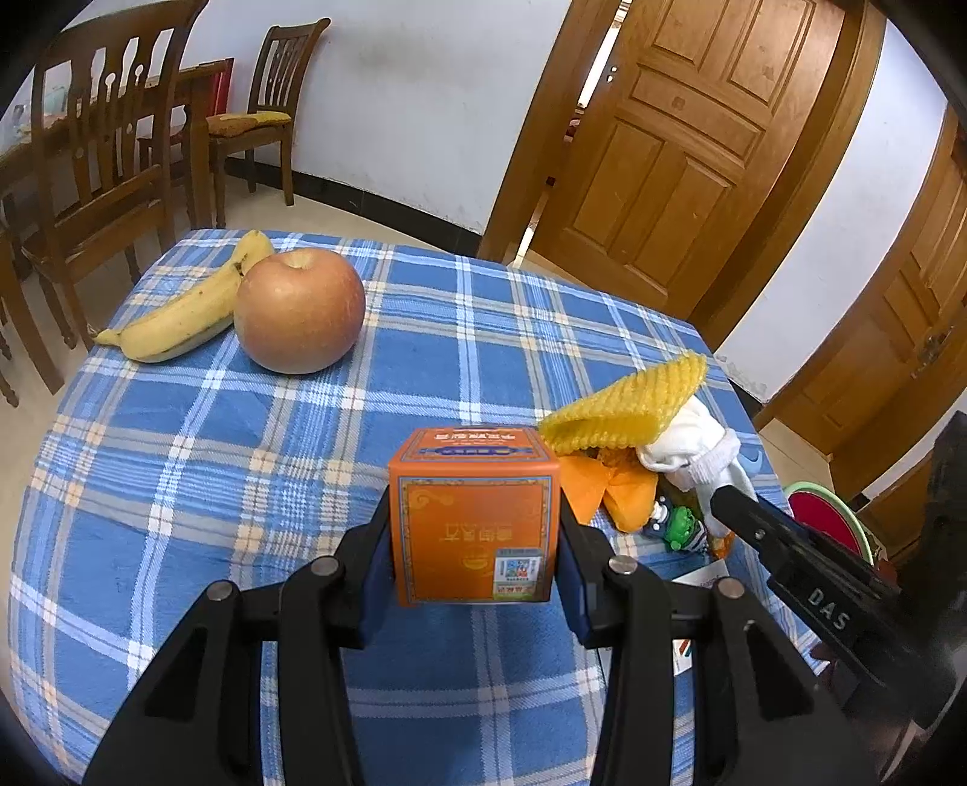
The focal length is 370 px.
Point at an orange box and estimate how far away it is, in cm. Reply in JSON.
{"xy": [475, 520], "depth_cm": 9.0}
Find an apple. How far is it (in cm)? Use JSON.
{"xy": [300, 309], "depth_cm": 15.3}
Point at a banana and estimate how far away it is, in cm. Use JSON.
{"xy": [182, 309], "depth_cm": 15.5}
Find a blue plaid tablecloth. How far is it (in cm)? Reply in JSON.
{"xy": [242, 460], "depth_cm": 14.9}
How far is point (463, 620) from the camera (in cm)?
13.6
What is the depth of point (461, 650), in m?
0.127
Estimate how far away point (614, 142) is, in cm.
115.0
